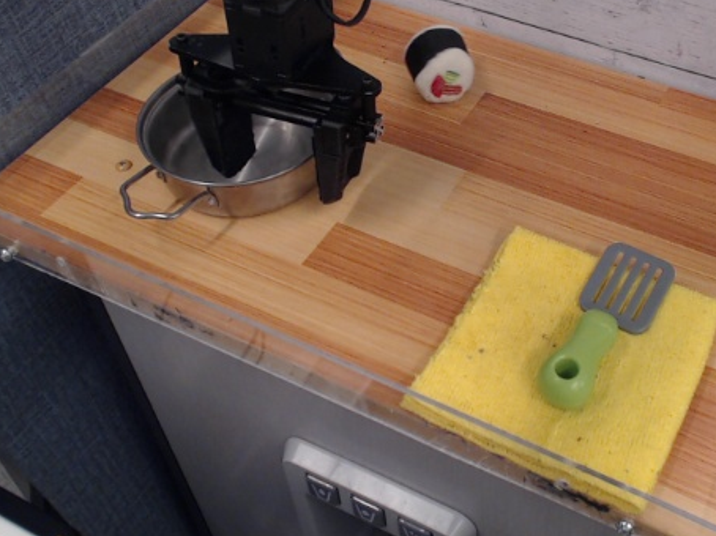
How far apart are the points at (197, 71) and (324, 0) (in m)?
0.067
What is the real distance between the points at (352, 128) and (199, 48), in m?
0.079
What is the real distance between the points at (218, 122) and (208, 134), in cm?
0.9
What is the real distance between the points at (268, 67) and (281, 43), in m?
0.015
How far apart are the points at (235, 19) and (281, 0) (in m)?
0.028
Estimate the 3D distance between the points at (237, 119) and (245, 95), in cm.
2.6
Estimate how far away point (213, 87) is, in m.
0.441
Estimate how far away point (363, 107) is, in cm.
42.1
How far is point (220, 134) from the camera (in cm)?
44.8
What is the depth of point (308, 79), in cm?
41.7
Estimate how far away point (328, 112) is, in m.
0.423
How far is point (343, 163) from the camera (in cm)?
43.3
